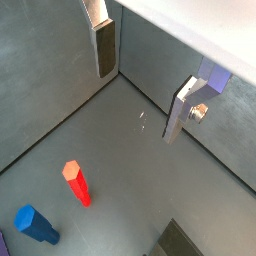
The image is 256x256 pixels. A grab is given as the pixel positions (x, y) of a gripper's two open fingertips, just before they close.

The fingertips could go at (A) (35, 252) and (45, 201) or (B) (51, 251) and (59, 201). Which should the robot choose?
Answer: A

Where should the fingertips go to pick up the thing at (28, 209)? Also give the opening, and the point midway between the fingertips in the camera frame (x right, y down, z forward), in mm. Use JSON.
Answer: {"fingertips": [[23, 249], [46, 203]], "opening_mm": 44, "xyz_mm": [-116, 94, 202]}

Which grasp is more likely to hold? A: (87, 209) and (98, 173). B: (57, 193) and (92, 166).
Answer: B

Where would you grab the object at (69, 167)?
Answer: [[63, 194], [89, 171]]

